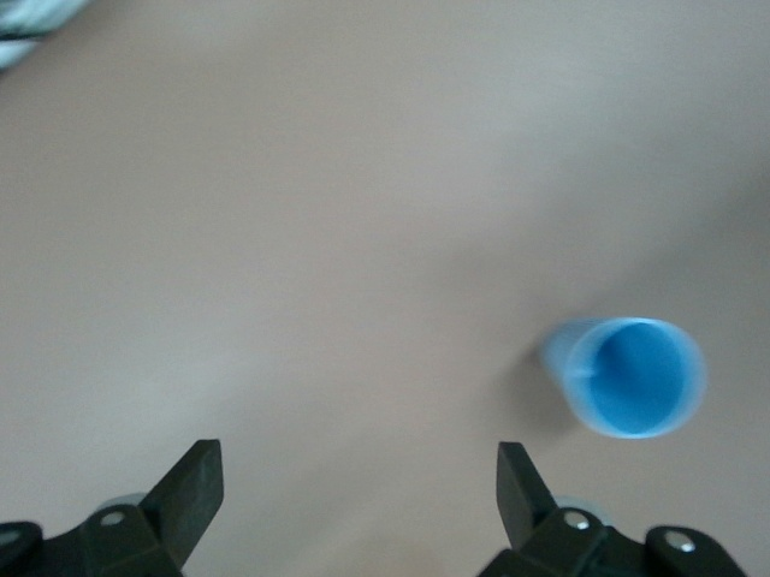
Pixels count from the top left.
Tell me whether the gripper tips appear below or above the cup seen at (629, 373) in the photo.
The gripper tips appear below the cup seen at (629, 373) in the photo.
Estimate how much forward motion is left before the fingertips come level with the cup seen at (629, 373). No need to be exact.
Estimated 19 centimetres.
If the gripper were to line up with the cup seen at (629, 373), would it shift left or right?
From what I can see, right.
